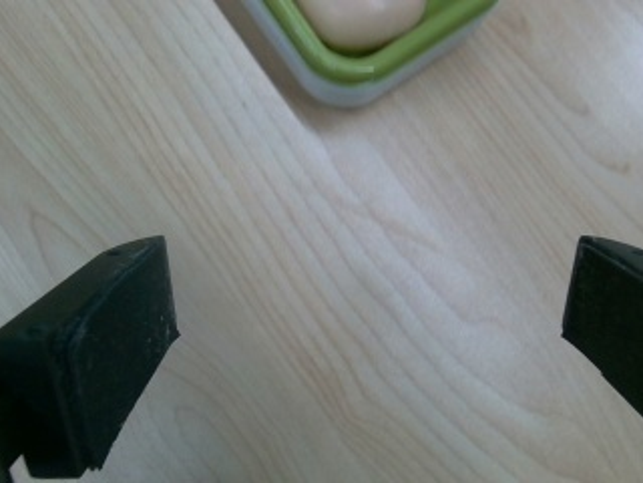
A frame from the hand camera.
Report the depth value at the surface at (17, 81). Use cm. Answer: ~18.4 cm.
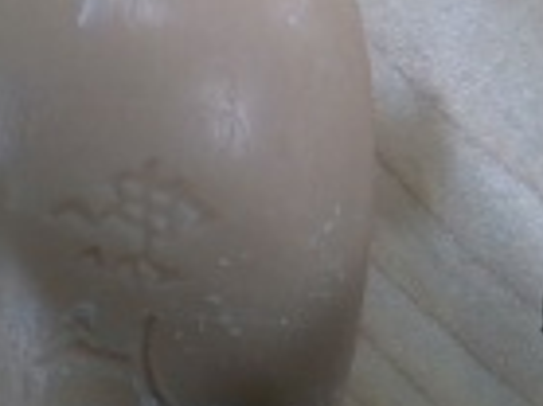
Report the depth value at the surface at (255, 165). Use cm. Answer: ~9.3 cm.
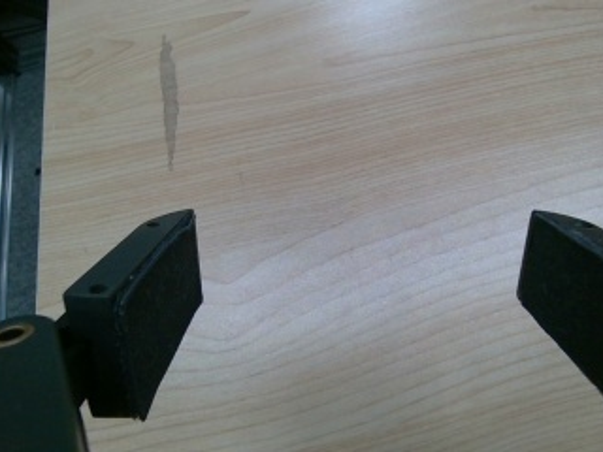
Report the depth value at the surface at (585, 87). Use cm. Answer: ~20.7 cm.
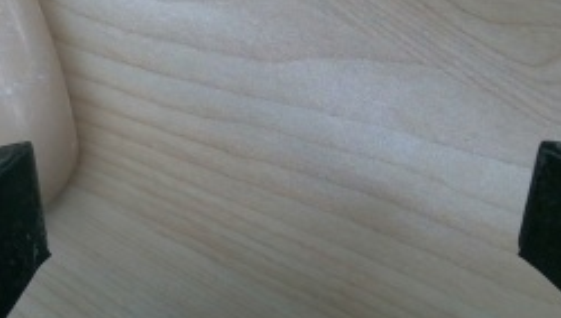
Report the depth value at the surface at (185, 258). Use cm. Answer: ~14.8 cm.
